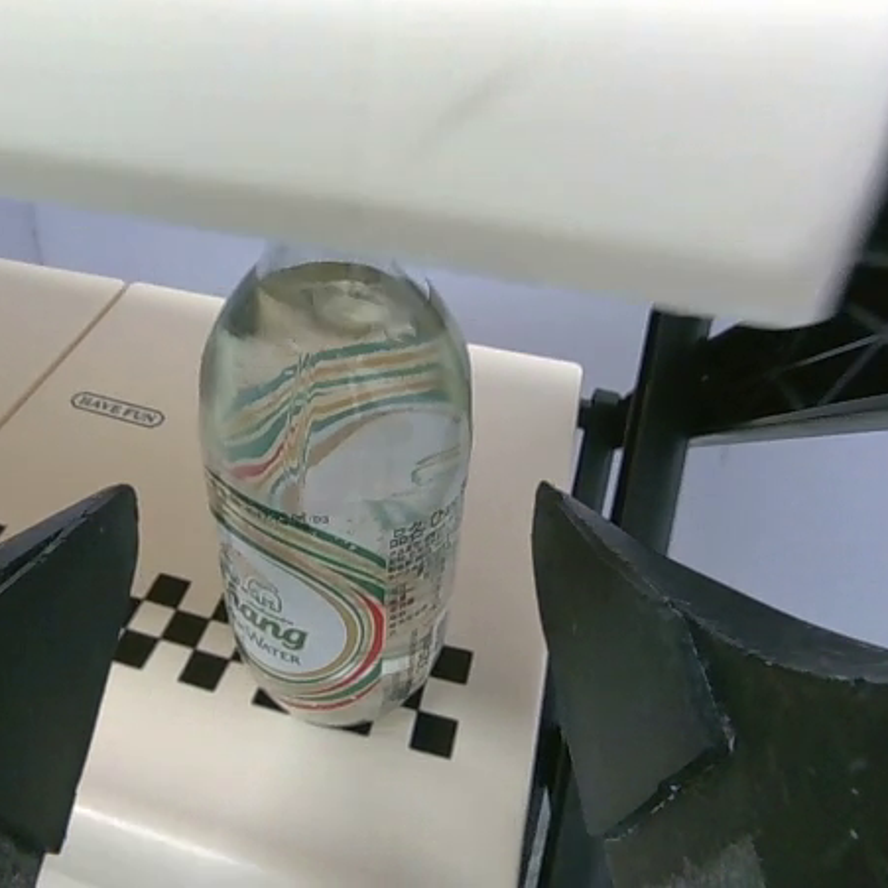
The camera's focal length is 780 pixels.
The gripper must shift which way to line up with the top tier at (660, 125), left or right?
Right.
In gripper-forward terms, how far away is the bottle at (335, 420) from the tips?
1.8 centimetres.
